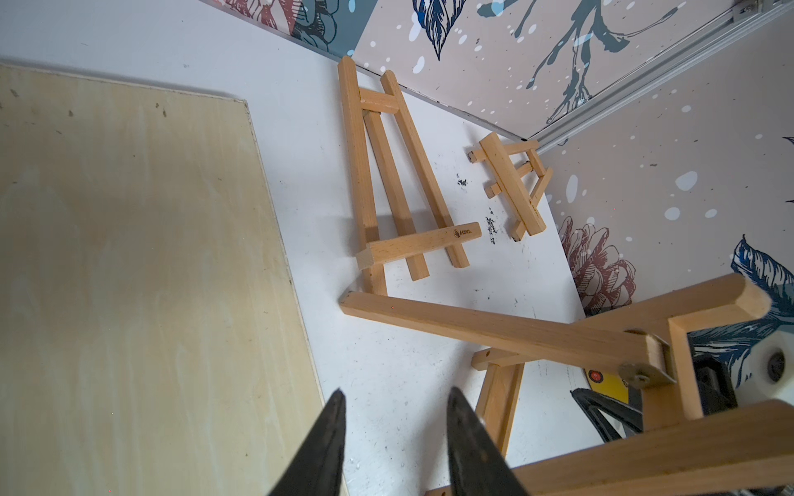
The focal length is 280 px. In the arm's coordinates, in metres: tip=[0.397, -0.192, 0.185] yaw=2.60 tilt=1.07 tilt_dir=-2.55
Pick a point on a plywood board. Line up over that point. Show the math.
Plywood board: pixel (161, 391)
Spot straight below the gripper: (269, 392)
Gap right in the picture ~ -0.064 m
Gap up in the picture ~ 0.001 m
Picture right, in the arm's axes = (cos(yaw), sin(yaw)) = (cos(2.60), sin(2.60)) = (-0.857, 0.516)
Picture up, in the arm's axes = (-sin(yaw), cos(yaw)) = (-0.516, -0.857)
Move = gap right * picture right + gap up * picture up = -0.064 * (-0.857, 0.516) + 0.001 * (-0.516, -0.857) = (0.054, -0.034) m
Target = tip + move = (0.397, -0.192) + (0.054, -0.034) = (0.451, -0.226) m
Distance to move = sqrt(0.054**2 + (-0.034)**2) = 0.064 m
Lined up before moving (within 0.02 m)? 0.064 >= 0.02, so no
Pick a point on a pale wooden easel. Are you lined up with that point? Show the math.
Pale wooden easel: pixel (693, 453)
Spot straight below the gripper: (269, 392)
Gap right in the picture ~ 0.105 m
Gap up in the picture ~ -0.017 m
Picture right, in the arm's axes = (cos(yaw), sin(yaw)) = (cos(2.60), sin(2.60)) = (-0.857, 0.516)
Picture up, in the arm's axes = (-sin(yaw), cos(yaw)) = (-0.516, -0.857)
Move = gap right * picture right + gap up * picture up = 0.105 * (-0.857, 0.516) + (-0.017) * (-0.516, -0.857) = (-0.081, 0.069) m
Target = tip + move = (0.397, -0.192) + (-0.081, 0.069) = (0.316, -0.123) m
Distance to move = sqrt((-0.081)**2 + 0.069**2) = 0.106 m
Lined up (within 0.02 m)? 0.106 >= 0.02, so no
